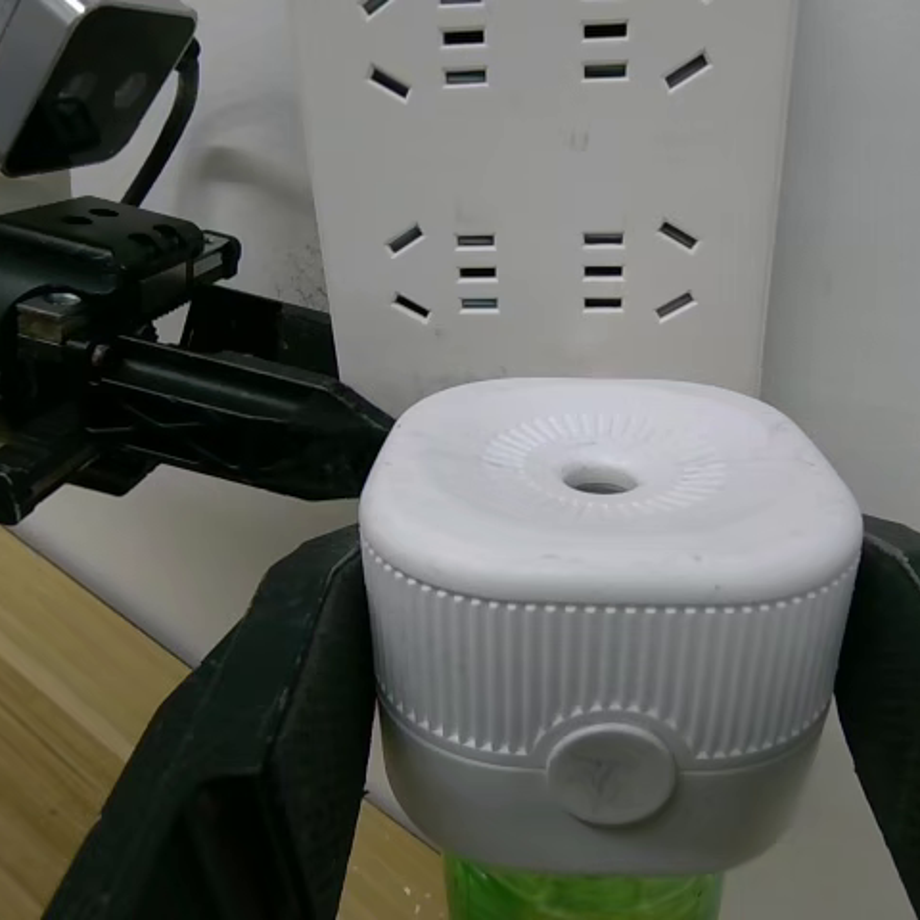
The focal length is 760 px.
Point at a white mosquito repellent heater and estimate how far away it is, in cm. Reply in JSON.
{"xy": [608, 577], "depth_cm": 6.9}
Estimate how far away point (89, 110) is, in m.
0.146
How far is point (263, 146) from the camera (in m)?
0.226
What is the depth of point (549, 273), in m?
0.133
